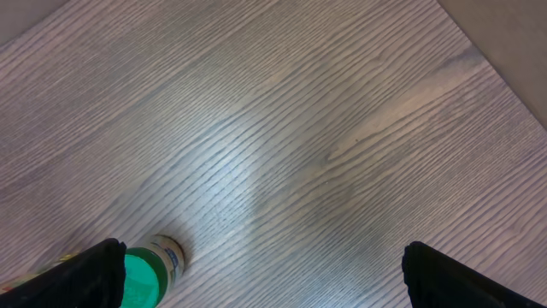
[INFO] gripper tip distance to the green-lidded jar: 8.8 inches
